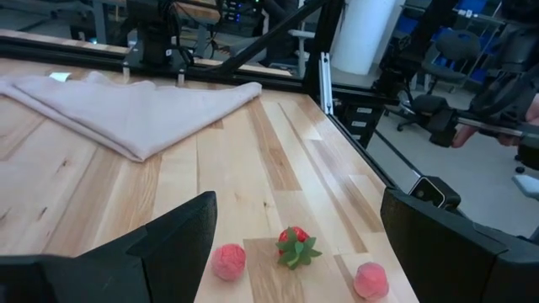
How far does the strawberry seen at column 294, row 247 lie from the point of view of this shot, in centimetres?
24.5cm.
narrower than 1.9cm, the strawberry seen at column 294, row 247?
No.
